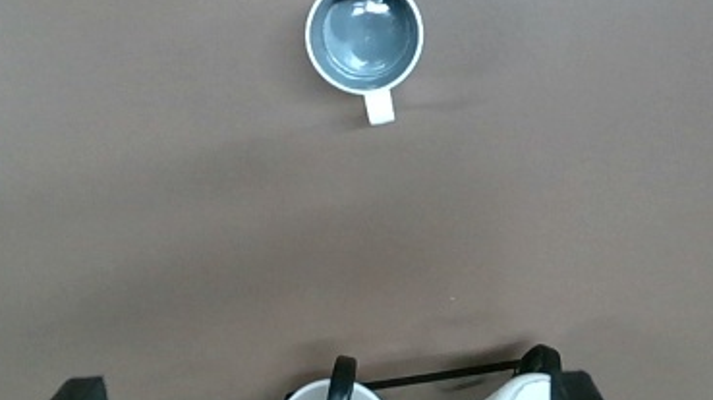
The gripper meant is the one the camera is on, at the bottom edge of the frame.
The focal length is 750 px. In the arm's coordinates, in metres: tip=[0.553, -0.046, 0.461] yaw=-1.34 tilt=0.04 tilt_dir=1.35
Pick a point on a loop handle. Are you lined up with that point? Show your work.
Loop handle: at (379, 109)
Going straight down, the gripper lands at: (381, 133)
Offset right in the picture: about 0.001 m
Offset up in the picture: about 0.025 m
Picture right, in the arm's axes = (cos(yaw), sin(yaw)) = (cos(-1.34), sin(-1.34)) = (0.229, -0.973)
Picture up, in the arm's axes = (-sin(yaw), cos(yaw)) = (0.973, 0.229)
Move = offset right * picture right + offset up * picture up = 0.001 * (0.229, -0.973) + 0.025 * (0.973, 0.229) = (0.025, 0.005) m
New position = tip + move = (0.553, -0.046) + (0.025, 0.005) = (0.578, -0.041) m
Distance to move = sqrt(0.025^2 + 0.005^2) = 0.025 m
Lined up (within 0.02 m)? 0.025 >= 0.02, so no
